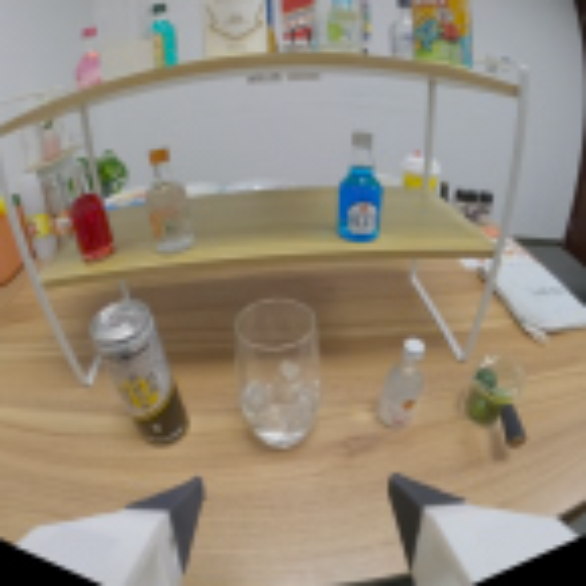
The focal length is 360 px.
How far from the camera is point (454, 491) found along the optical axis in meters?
0.26

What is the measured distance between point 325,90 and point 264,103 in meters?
0.36

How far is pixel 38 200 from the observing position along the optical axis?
0.64 meters

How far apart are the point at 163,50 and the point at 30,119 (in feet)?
0.55

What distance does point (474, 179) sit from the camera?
7.043 feet

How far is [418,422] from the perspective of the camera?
1.100 feet

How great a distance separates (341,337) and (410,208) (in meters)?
0.19

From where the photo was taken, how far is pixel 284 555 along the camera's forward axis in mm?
226

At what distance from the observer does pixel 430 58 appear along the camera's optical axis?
0.766 feet

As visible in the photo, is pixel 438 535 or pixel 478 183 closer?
pixel 438 535

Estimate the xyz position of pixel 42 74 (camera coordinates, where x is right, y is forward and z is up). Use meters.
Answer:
(-1.144, 1.050, 1.043)

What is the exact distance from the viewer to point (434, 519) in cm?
8.2

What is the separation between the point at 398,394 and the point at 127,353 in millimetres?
236

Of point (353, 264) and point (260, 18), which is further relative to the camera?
point (353, 264)

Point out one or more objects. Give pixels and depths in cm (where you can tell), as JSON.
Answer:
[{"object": "blue bottle", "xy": [361, 200], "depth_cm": 29.8}, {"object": "red bottle", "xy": [90, 224], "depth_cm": 29.3}, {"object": "small clear bottle", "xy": [406, 385]}, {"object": "clear glass", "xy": [276, 373]}, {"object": "two-tier wooden shelf", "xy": [268, 224], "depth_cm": 36.3}, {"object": "silver soda can", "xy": [139, 369], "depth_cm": 25.8}]

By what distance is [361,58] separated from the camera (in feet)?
0.71

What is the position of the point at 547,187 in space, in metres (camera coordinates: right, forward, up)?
(2.024, 2.169, 0.872)

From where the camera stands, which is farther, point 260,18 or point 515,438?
point 515,438
